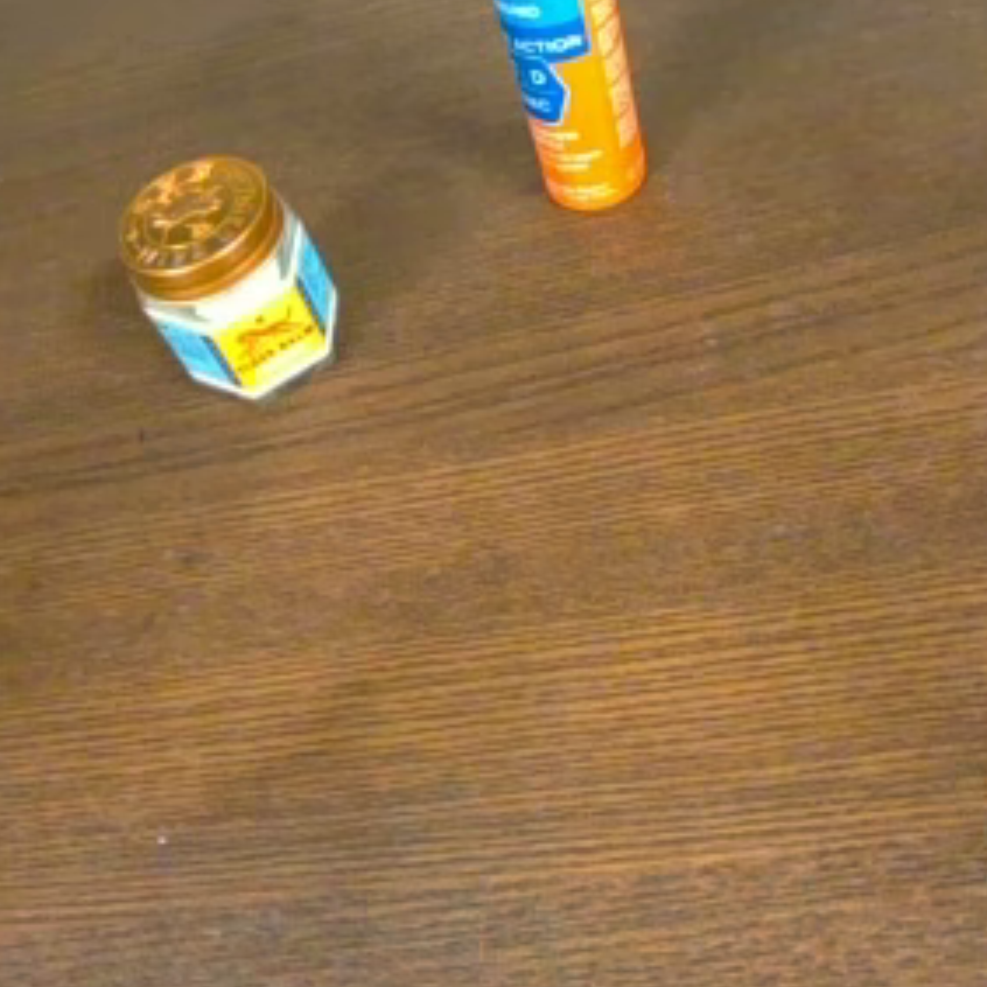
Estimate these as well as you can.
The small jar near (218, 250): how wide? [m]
~0.042 m

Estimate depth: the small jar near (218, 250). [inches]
~10.3 in

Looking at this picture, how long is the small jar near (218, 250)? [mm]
~59 mm

